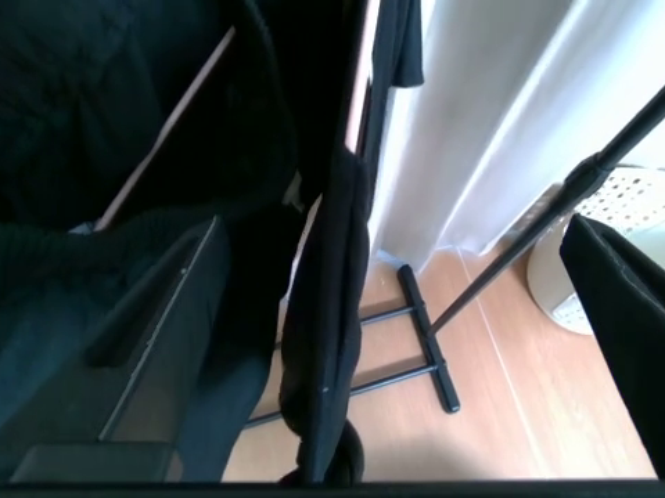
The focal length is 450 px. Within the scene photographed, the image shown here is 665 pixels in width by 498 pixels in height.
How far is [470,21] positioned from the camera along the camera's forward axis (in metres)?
0.533

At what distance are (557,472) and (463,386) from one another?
313 mm

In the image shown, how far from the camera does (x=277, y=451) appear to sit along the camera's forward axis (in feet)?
3.708

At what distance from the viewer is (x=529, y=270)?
130.4 centimetres

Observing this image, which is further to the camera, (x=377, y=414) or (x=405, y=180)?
(x=377, y=414)

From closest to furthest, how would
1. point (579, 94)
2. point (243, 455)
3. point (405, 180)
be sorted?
1. point (579, 94)
2. point (405, 180)
3. point (243, 455)

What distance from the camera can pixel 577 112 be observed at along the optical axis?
0.754m

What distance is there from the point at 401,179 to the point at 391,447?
68.9 centimetres

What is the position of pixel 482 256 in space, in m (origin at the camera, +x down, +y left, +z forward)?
(0.024, -0.471, 1.377)

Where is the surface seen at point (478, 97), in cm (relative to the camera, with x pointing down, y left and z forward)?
(-22.2, -21.5, 64.4)

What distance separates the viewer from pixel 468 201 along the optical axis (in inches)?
43.03

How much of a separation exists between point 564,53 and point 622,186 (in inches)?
26.04

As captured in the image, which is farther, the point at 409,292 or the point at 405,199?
the point at 409,292

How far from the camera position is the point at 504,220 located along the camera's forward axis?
3.750 feet

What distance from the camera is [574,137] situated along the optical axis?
812 millimetres

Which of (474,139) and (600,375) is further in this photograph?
(600,375)

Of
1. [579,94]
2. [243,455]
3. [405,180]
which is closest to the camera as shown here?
[579,94]

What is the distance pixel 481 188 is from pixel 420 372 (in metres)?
0.517

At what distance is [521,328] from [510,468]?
380 mm

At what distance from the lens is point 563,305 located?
1157 millimetres

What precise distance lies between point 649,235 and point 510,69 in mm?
967

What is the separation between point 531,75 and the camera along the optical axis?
58.1 cm

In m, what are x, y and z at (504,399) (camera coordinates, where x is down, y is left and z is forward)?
(0.410, -0.470, 1.188)
